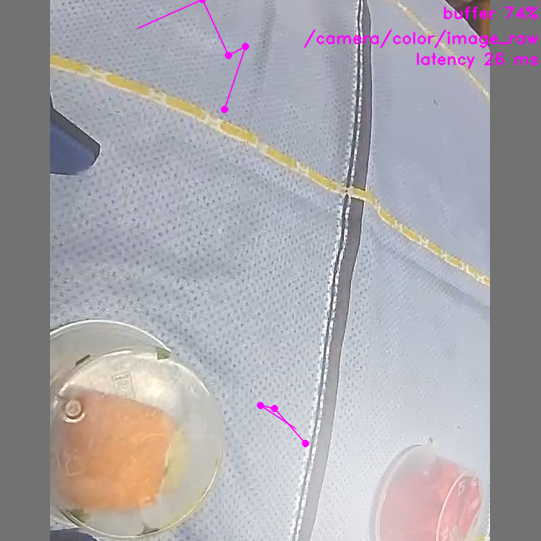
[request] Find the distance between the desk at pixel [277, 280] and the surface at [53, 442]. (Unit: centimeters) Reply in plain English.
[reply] Roughly 9.0 centimetres.
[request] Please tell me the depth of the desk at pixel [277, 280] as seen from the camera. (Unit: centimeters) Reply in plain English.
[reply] The desk at pixel [277, 280] sits about 15.0 centimetres away.
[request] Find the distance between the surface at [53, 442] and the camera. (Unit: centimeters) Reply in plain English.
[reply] Depth: 8.1 centimetres.
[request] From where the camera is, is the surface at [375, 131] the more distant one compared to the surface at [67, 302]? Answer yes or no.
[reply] yes
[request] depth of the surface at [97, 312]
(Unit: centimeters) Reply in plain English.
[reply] I'd say 11.3 centimetres.
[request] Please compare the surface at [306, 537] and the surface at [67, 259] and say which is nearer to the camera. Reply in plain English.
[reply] Closer: the surface at [67, 259]
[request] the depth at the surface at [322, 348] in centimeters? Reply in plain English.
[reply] Roughly 15.8 centimetres.
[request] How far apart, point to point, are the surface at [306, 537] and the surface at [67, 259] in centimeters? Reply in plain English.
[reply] The distance is about 12.6 centimetres.
